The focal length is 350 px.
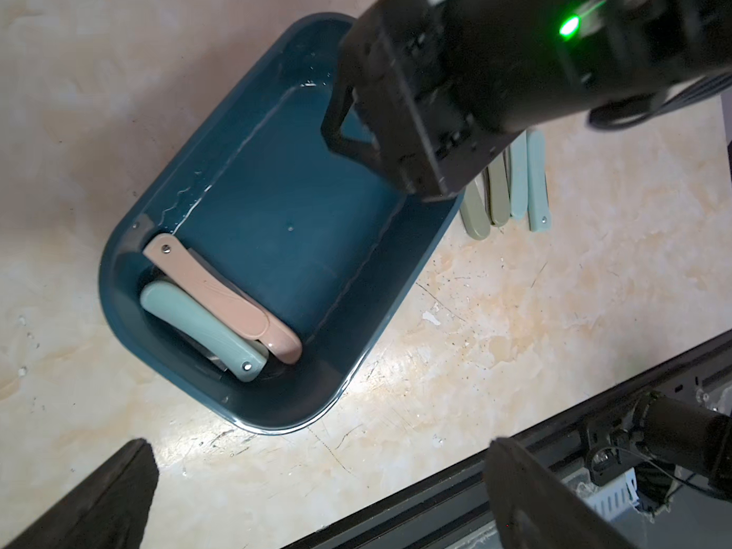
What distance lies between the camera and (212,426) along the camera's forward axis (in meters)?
0.25

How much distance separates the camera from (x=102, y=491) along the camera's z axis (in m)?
0.07

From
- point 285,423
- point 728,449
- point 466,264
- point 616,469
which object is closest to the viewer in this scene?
point 285,423

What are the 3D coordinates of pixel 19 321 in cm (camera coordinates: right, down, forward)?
(-22.4, 2.8, 19.8)

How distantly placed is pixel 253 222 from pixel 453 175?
0.17 meters

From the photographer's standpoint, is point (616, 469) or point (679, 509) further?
point (679, 509)

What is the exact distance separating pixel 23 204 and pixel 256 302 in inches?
6.42

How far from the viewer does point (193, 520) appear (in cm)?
25.0

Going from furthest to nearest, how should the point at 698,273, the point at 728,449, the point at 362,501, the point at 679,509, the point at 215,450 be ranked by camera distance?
the point at 698,273, the point at 679,509, the point at 728,449, the point at 362,501, the point at 215,450

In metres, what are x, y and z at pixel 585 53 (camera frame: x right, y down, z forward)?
(0.060, -0.058, 0.107)

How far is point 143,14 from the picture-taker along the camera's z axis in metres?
0.23

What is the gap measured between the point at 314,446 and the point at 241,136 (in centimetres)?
23.9

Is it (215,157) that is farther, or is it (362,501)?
(362,501)

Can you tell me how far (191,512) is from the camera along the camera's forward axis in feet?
0.82

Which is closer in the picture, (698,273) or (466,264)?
(466,264)

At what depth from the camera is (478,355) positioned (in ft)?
1.21

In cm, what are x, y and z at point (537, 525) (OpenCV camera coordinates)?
(3.4, 4.8, 8.0)

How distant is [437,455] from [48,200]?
1.211 feet

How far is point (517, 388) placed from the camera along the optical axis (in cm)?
39.2

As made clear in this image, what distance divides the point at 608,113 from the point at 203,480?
304 millimetres

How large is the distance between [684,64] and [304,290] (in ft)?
0.75

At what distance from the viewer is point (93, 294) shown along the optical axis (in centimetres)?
21.6

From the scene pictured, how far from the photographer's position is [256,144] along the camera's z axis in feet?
0.85
